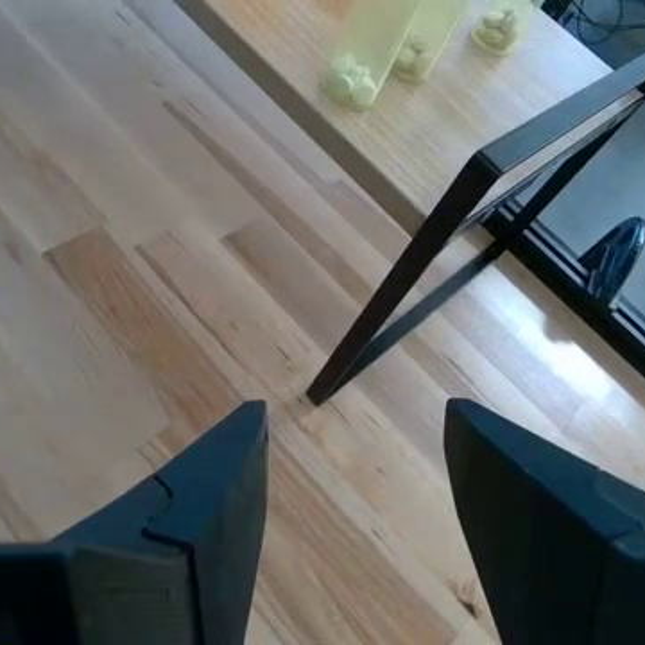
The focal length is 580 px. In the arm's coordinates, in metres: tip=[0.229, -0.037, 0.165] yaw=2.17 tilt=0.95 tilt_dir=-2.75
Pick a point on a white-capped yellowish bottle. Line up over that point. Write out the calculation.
White-capped yellowish bottle: at (500, 25)
Spot straight below the gripper: (219, 575)
Error right in the image ≈ 0.091 m
Error up in the image ≈ 0.221 m
Image right, in the arm's axes = (cos(yaw), sin(yaw)) = (cos(2.17), sin(2.17)) = (-0.564, 0.826)
Image up, in the arm's axes = (-sin(yaw), cos(yaw)) = (-0.826, -0.564)
Move = error right × image right + error up × image up = 0.091 × (-0.564, 0.826) + 0.221 × (-0.826, -0.564) = (-0.234, -0.049) m
Goal = tip + move = (0.229, -0.037) + (-0.234, -0.049) = (-0.005, -0.086) m
Distance to move = √((-0.234)² + (-0.049)²) = 0.239 m
Lined up to begin with (within 0.02 m)? 0.239 ≥ 0.02, so no
